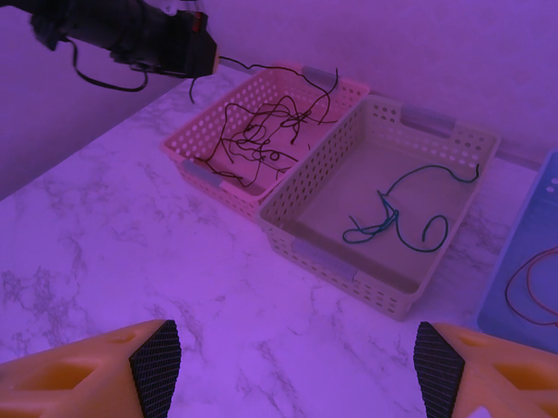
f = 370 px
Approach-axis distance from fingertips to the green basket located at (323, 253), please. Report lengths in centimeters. Approx. 26.3 cm.
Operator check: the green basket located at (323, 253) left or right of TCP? Right, judging by the image.
